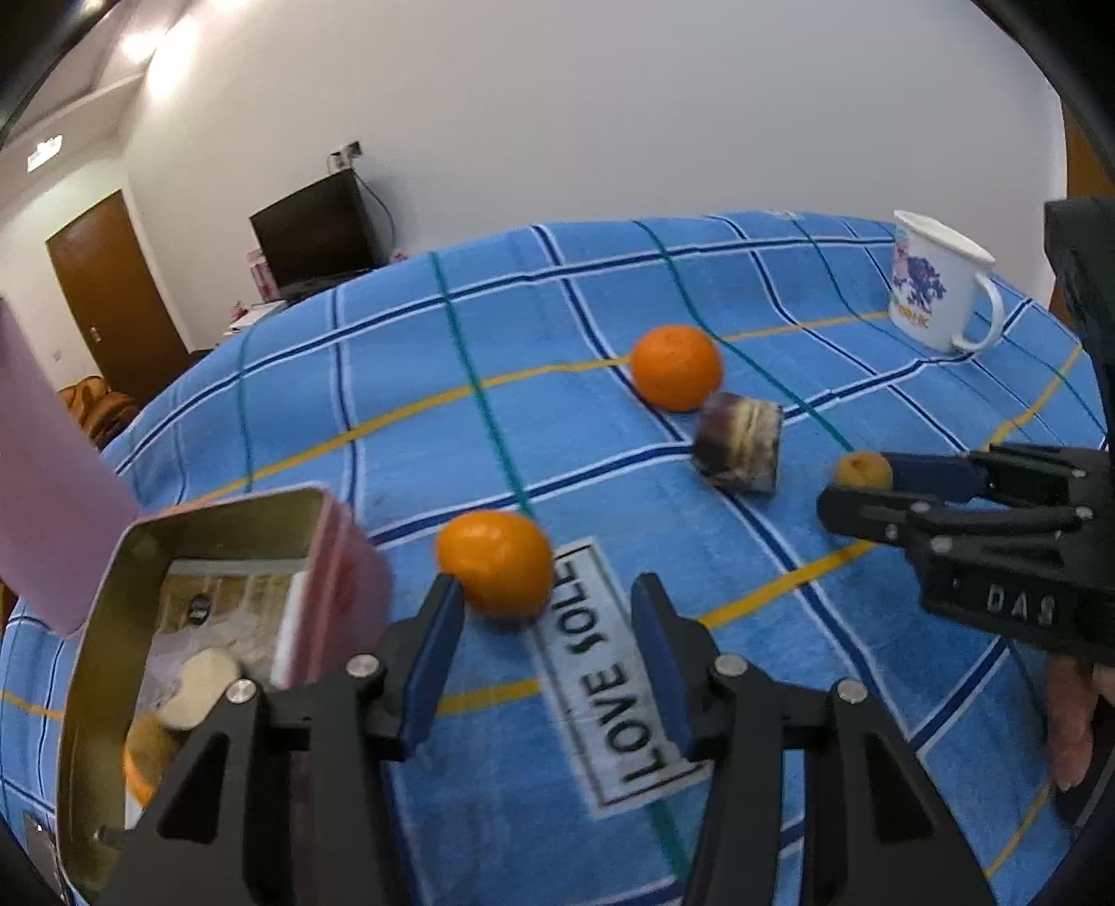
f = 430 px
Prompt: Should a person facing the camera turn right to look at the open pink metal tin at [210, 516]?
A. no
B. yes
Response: B

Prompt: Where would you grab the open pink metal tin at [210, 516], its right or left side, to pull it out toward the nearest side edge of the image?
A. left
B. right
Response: A

